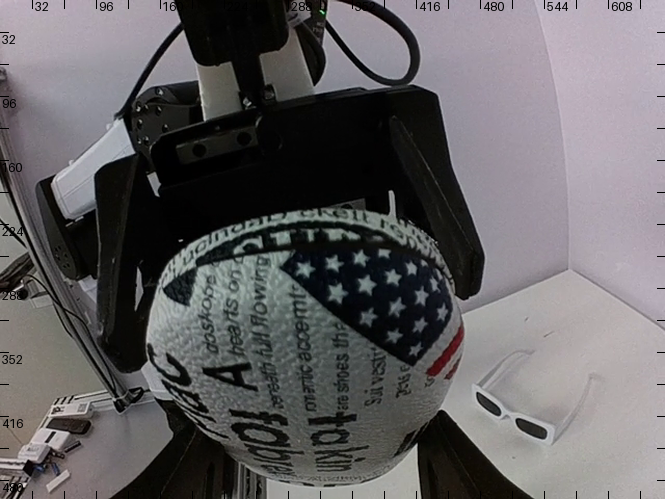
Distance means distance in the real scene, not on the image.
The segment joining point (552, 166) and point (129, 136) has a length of 0.74 m.
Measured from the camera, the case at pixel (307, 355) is 0.05 m away.
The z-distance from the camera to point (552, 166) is 0.63 m.
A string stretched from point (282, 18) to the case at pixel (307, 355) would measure 0.11 m.
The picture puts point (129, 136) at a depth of 0.25 m.
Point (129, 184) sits 0.11 m from the camera.
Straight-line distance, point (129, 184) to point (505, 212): 0.69 m.
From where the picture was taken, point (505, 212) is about 0.64 m away.
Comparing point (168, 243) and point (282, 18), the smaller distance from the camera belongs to point (282, 18).
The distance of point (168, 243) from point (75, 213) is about 0.28 m.
